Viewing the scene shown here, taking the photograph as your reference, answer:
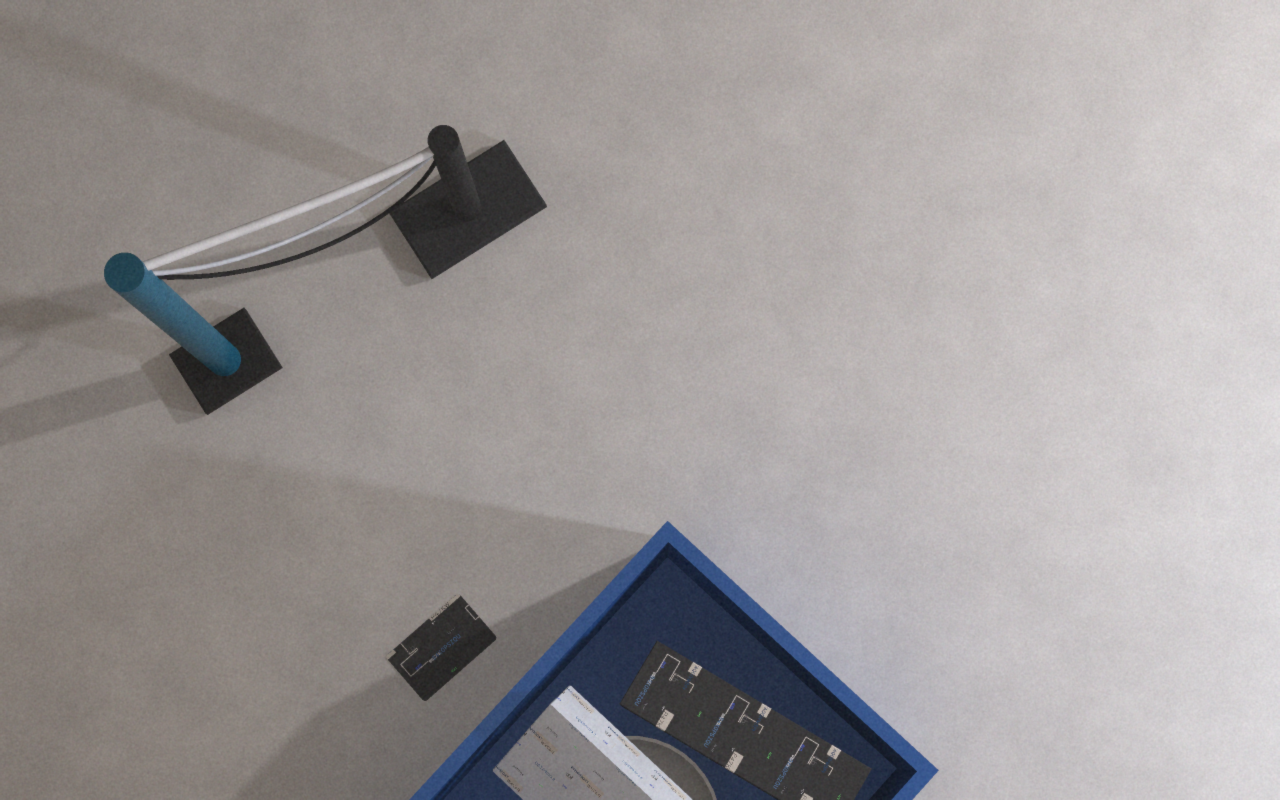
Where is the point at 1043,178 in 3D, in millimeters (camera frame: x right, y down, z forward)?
(369, -202, 2180)

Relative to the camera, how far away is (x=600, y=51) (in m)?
2.200

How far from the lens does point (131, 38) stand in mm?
2205

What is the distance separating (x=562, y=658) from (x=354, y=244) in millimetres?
453

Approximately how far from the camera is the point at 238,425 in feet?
7.066

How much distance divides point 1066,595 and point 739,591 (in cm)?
34.3

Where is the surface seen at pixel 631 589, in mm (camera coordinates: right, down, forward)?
(-7, 163, 2047)

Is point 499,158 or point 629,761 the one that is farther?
point 499,158

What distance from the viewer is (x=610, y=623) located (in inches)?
83.59

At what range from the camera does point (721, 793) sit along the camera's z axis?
210.2cm

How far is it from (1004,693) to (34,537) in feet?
2.879

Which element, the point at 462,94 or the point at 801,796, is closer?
the point at 801,796

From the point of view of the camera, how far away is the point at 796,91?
219.3cm

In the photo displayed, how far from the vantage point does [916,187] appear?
2180mm

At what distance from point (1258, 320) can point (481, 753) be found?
79.9 cm

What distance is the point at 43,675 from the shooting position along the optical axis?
83.60 inches
